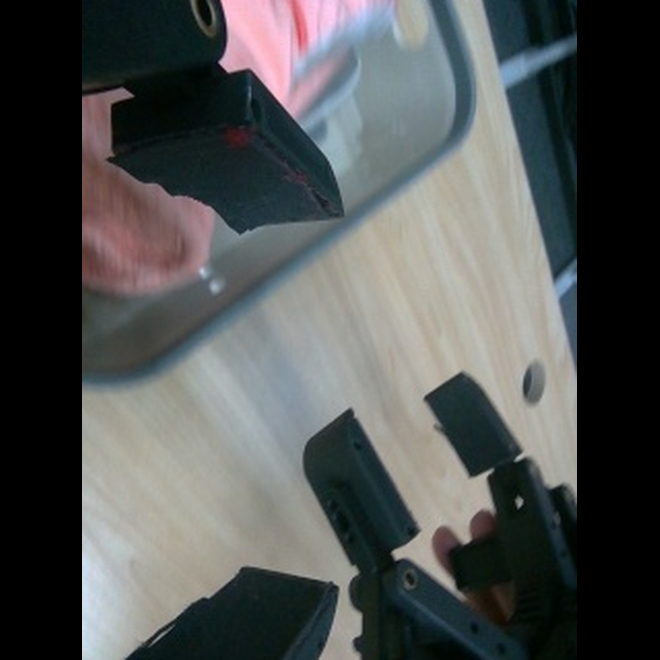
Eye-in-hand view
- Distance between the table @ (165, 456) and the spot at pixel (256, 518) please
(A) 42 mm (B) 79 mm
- B
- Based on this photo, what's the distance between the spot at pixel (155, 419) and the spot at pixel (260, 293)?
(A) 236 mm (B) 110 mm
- B
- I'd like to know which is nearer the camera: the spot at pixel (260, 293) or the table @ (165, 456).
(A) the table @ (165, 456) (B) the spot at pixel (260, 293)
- B
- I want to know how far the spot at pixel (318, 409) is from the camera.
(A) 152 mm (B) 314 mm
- B
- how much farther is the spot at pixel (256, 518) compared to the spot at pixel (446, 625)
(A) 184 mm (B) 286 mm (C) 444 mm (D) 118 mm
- A
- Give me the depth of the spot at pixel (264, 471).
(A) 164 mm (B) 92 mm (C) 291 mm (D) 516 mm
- C
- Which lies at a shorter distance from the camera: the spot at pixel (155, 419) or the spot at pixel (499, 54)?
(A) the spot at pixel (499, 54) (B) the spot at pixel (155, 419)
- B
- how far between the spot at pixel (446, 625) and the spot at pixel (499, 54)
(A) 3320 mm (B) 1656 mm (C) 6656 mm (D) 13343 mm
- B
